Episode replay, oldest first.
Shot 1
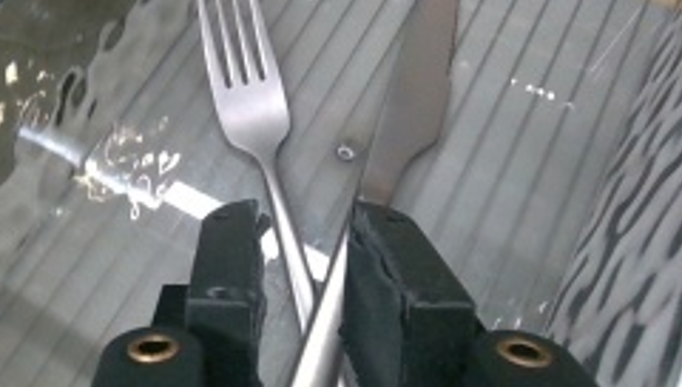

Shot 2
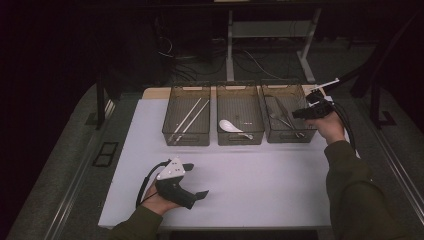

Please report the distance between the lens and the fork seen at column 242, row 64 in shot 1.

Approximately 21.5 cm.

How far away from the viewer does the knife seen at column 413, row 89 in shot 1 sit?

Approximately 21.5 cm.

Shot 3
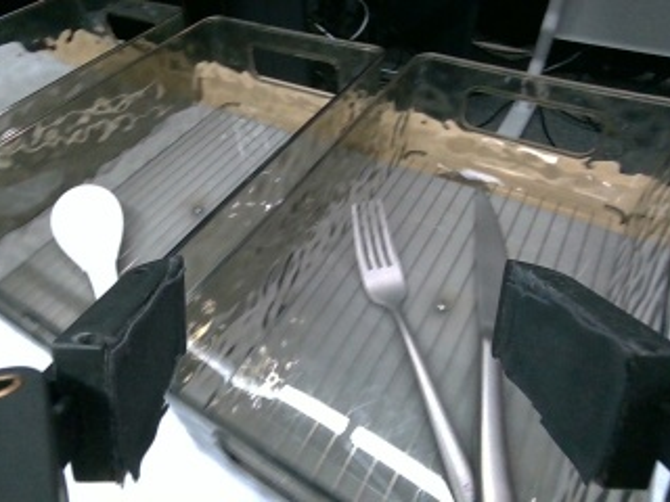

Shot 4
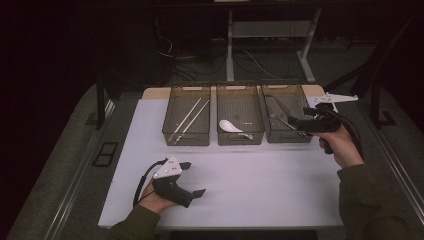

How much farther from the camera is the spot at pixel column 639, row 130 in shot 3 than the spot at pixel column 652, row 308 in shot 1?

13.6 cm.

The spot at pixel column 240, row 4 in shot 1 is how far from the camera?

Approximately 22.3 cm.

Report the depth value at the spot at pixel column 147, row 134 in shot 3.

Approximately 35.9 cm.

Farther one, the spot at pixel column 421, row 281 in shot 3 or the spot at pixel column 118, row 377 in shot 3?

The spot at pixel column 421, row 281 in shot 3.

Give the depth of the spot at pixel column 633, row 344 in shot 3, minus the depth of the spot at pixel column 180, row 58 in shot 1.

-14.3 cm.

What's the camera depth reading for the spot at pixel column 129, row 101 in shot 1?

Approximately 20.4 cm.

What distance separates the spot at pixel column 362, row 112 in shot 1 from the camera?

Approximately 21.2 cm.

